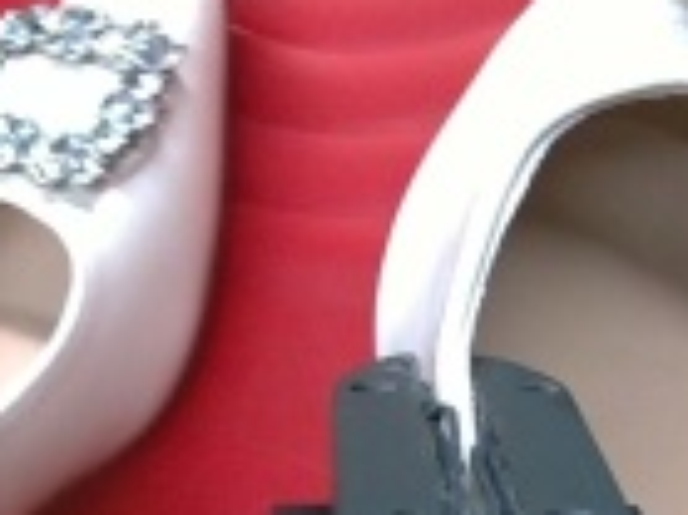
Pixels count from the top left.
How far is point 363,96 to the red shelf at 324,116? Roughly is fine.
around 1 cm
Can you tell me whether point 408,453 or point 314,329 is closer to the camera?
point 408,453
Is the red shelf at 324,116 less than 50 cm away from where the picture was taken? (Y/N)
Y
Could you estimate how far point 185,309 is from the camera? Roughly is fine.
around 23 cm
